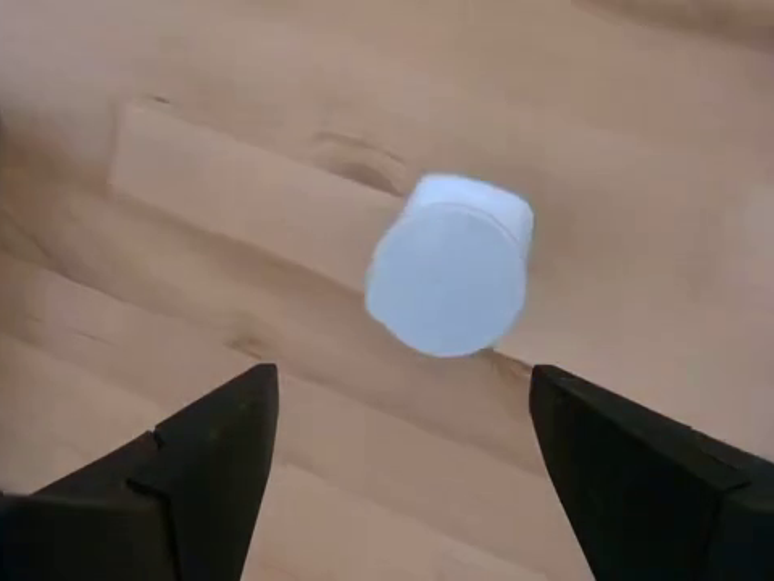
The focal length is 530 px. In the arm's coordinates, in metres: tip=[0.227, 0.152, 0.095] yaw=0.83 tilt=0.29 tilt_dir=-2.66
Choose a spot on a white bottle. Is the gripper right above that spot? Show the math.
White bottle: at (450, 265)
Where the gripper would land: (431, 341)
Gap right in the picture ≈ 0.004 m
Gap up in the picture ≈ 0.020 m
Picture right, in the arm's axes = (cos(yaw), sin(yaw)) = (cos(0.83), sin(0.83)) = (0.675, 0.738)
Picture up, in the arm's axes = (-sin(yaw), cos(yaw)) = (-0.738, 0.675)
Move = gap right × picture right + gap up × picture up = 0.004 × (0.675, 0.738) + 0.020 × (-0.738, 0.675) = (-0.012, 0.016) m
New position = tip + move = (0.227, 0.152) + (-0.012, 0.016) = (0.215, 0.168) m
Distance to move = √((-0.012)² + 0.016²) = 0.02000 m
Lined up (within 0.02 m)? 0.02000 ≥ 0.02, so no
